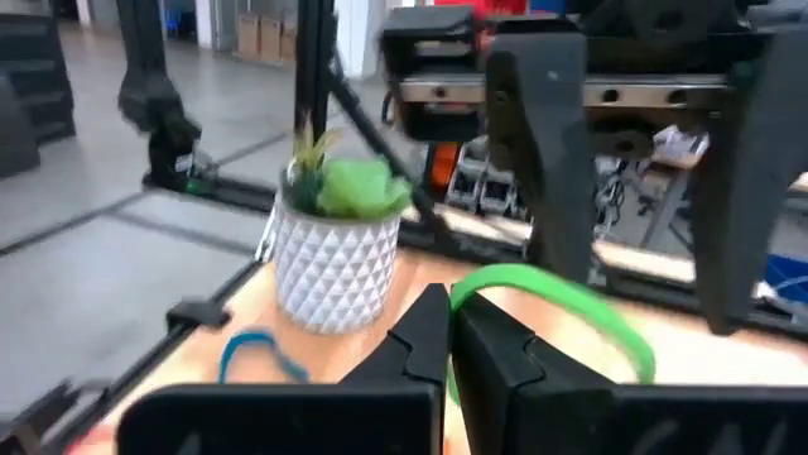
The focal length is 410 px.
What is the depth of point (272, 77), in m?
5.278
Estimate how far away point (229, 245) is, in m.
2.091
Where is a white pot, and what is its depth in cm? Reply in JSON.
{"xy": [335, 253], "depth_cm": 37.9}
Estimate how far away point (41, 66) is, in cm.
264.0
